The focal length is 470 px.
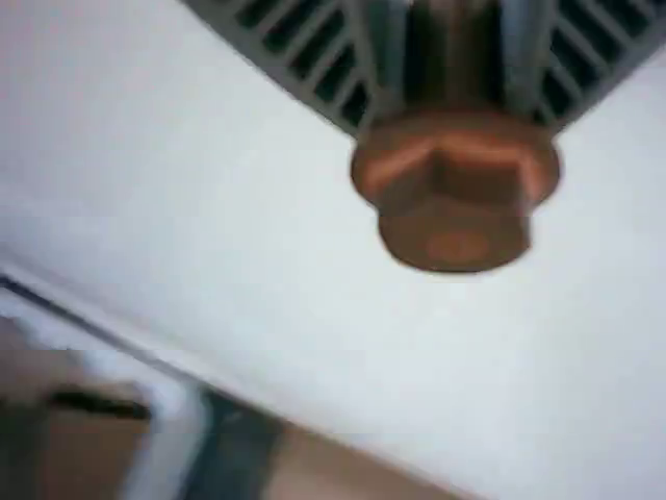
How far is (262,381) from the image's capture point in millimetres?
232

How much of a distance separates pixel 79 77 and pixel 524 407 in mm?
263

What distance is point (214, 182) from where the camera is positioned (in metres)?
0.212

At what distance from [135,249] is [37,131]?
64mm

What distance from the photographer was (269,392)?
0.768 ft

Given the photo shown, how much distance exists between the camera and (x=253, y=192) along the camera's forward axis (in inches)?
8.41

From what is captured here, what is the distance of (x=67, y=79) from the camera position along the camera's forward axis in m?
0.201

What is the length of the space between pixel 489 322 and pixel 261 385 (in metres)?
0.117

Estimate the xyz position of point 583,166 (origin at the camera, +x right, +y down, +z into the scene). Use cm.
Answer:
(11.7, -3.9, 22.1)

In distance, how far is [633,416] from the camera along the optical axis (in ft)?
0.822

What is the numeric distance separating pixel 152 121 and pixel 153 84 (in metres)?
0.015

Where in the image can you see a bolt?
[454,199]

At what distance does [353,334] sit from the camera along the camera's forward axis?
22.9 centimetres

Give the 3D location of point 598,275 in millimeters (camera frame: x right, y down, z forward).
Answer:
(131, 12, 232)

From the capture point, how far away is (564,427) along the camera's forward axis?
0.249 m
